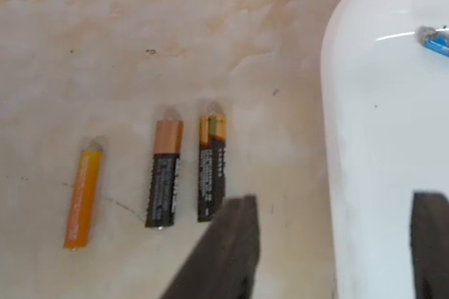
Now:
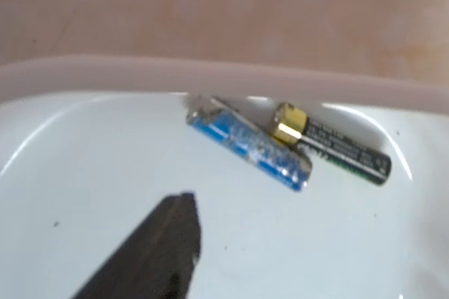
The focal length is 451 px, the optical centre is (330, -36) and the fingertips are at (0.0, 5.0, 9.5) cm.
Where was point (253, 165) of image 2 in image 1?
out of view
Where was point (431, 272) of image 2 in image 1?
out of view
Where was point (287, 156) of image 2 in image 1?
out of view
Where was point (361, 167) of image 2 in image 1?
out of view
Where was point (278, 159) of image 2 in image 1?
out of view
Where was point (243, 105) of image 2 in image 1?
[445, 33]
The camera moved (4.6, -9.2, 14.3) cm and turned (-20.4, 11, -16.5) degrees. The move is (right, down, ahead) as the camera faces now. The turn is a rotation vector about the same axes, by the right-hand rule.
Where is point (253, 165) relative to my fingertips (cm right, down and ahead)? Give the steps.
In image 1: out of view, so can't triangulate
Depth by eye ≈ 14.2 cm
Right of the camera ≈ -2.4 cm
Down from the camera ≈ 6.0 cm
From the fingertips = (right, down, depth) - fingertips = (-2.4, 6.0, 14.2) - (0.0, 5.0, 9.5) = (-2.4, 1.0, 4.7) cm
Between the fingers? no
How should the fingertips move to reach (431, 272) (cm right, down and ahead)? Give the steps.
In image 1: out of view, so can't triangulate
Depth by eye ≈ 15.9 cm
Right of the camera ≈ 3.5 cm
Down from the camera ≈ 10.2 cm
From the fingertips = (right, down, depth) - fingertips = (3.5, 10.2, 15.9) - (0.0, 5.0, 9.5) = (3.5, 5.2, 6.4) cm
Between the fingers? no
